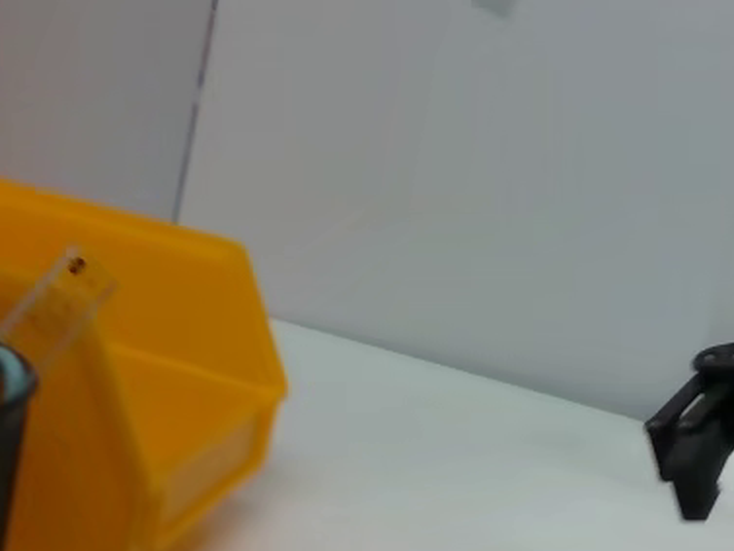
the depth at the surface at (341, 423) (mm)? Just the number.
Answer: 691
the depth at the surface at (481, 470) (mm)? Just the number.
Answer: 659
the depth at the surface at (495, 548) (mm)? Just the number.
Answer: 561
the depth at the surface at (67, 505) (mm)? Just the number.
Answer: 416
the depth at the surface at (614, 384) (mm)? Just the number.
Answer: 836
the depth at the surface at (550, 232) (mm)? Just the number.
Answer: 829
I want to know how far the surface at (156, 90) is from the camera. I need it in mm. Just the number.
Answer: 811
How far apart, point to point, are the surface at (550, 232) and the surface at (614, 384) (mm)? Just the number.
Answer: 118
